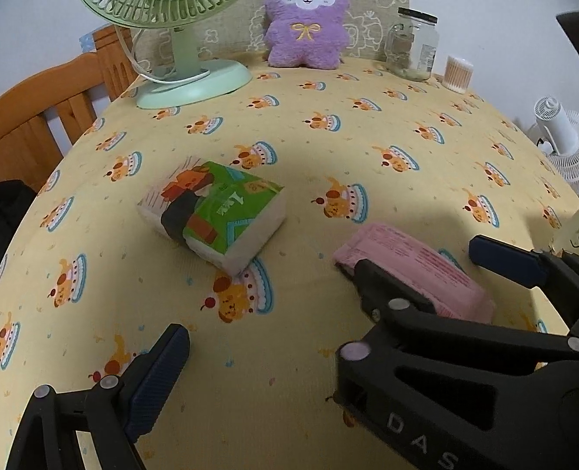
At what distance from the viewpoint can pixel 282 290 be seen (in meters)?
0.13

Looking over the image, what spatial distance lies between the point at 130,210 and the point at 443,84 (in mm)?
571

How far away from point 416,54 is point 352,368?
0.52 m

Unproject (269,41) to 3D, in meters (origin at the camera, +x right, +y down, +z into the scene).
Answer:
(-0.033, -0.333, 0.370)

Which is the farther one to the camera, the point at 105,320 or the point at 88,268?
the point at 88,268

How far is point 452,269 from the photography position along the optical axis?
12.6cm

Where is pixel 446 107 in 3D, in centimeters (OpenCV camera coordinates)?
(23.3, -19.6, 31.9)

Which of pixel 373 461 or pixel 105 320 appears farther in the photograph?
pixel 105 320

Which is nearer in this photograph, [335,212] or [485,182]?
[335,212]

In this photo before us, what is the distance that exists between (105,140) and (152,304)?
0.778ft

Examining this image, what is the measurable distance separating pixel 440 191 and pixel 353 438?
181 millimetres

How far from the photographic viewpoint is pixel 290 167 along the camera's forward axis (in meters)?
0.20

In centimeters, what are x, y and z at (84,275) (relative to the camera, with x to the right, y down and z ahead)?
(-13.1, 2.3, 13.3)

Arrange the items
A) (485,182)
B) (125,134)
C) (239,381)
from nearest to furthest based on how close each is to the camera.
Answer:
(239,381)
(485,182)
(125,134)

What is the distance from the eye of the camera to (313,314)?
123 mm

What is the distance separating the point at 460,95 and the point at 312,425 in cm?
55.3

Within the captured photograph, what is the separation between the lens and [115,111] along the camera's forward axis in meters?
0.30

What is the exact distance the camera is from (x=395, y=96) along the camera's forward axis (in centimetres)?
31.9

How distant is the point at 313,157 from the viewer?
20.5 cm

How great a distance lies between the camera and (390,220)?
0.537ft

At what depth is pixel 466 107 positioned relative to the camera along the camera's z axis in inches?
13.36

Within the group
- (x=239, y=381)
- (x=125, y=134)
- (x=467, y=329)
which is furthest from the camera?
(x=125, y=134)

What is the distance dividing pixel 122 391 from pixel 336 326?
0.10 m
